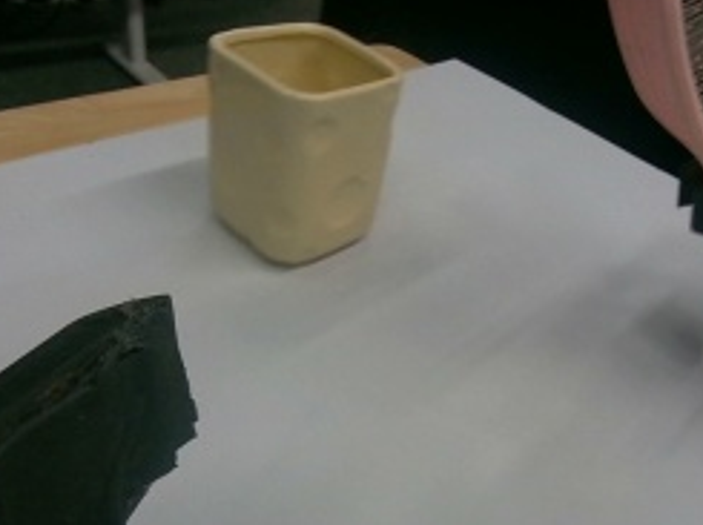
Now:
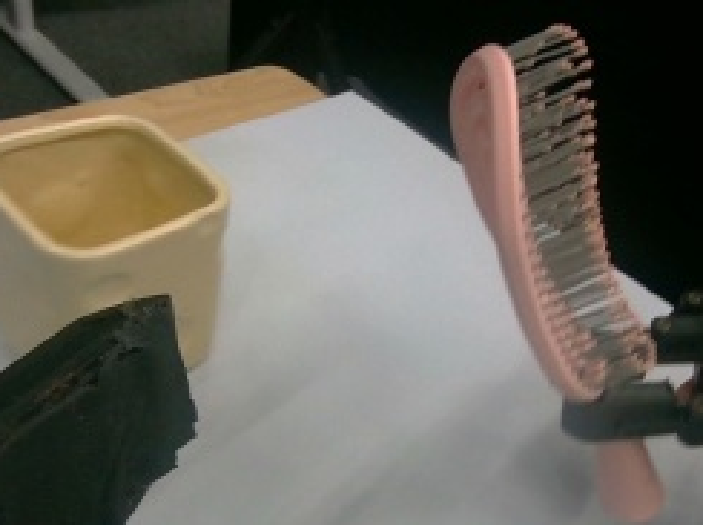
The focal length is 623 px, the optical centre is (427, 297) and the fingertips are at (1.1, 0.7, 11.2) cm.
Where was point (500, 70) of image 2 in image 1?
out of view
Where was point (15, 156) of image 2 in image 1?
[245, 46]
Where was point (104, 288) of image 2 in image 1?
[319, 130]
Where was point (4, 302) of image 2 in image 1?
[224, 173]
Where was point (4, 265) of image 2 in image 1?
[233, 136]
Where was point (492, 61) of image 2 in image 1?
out of view
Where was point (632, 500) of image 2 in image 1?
out of view
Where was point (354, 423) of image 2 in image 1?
[493, 287]
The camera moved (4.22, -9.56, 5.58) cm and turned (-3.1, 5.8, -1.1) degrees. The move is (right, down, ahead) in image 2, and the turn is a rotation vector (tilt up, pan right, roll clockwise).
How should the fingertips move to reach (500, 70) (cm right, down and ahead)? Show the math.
Match in image 1: out of view, so can't triangulate
Depth: about 16.3 cm
Right of the camera = (x - centre x) * depth / focal length = (500 - 427) * 16.3 / 623 = 1.9 cm
Down from the camera = (y - centre y) * depth / focal length = (70 - 297) * 16.3 / 623 = -5.9 cm
Offset = (right, down, depth) - fingertips = (1.9, -5.9, 16.3) - (1.1, 0.7, 11.2) = (0.8, -6.6, 5.1) cm
If I closed now, would that point be between the fingertips? no
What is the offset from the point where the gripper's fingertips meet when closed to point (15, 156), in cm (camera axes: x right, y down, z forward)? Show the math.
Match in image 1: (245, 46)
Lens distortion: small
With the camera's turn undone = (245, 46) rotated by (3.1, -5.8, 1.1) degrees = (174, -8)
Disparity in y = -8 - 156 = -164 px
Pixels from centre = -8 - 297 = -305 px
Depth = (focal length * move down - pixels from centre * move ahead) / disparity = (623 * (-9.56) - (-305) * 5.58) / (-164) = (-5955.88 - (-1701.9)) / (-164) = -4253.98 / (-164) = 25.9 cm
Right of the camera: about -17.3 cm
Down from the camera: about -6.0 cm
Offset = (right, down, depth) - fingertips = (-17.3, -6.0, 25.9) - (1.1, 0.7, 11.2) = (-18.4, -6.7, 14.7) cm
If I closed now, would that point be between the fingertips? no
